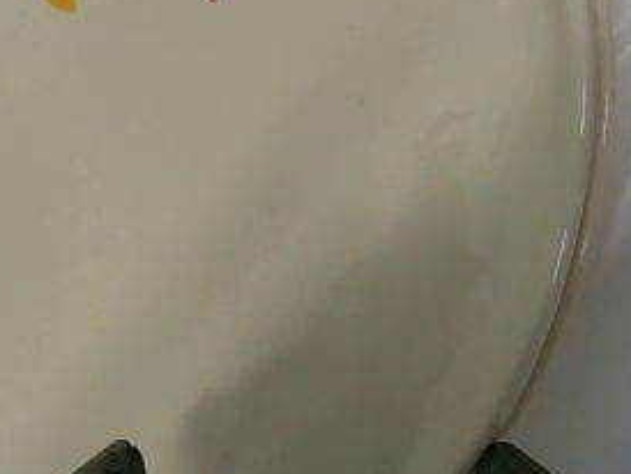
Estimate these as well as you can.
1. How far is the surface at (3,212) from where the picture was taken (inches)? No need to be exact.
7 in.
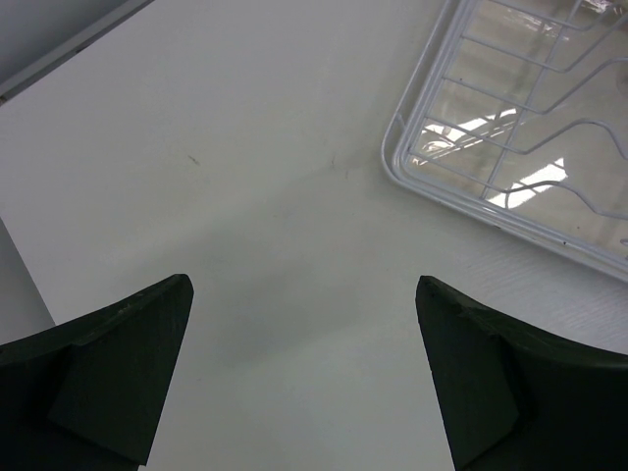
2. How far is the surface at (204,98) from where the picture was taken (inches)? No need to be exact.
14 in.
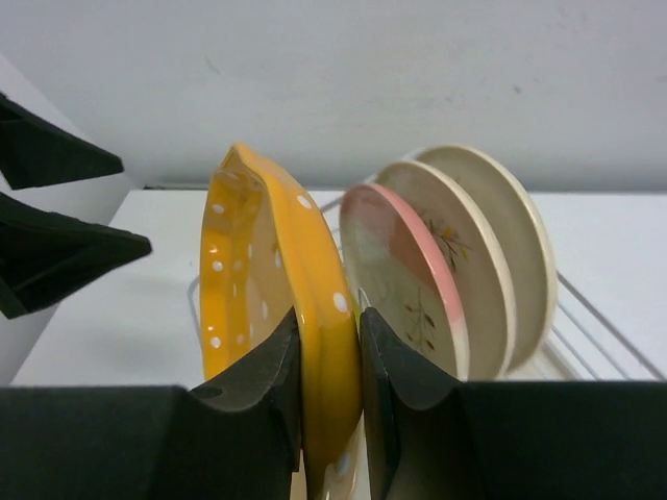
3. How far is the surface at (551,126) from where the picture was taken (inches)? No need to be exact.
19 in.
